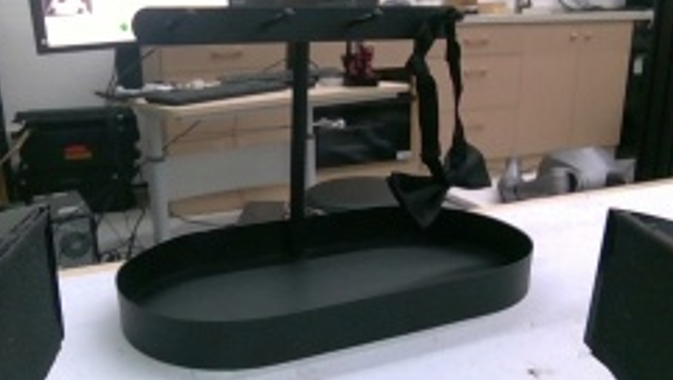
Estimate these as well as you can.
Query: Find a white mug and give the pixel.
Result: No white mug visible.
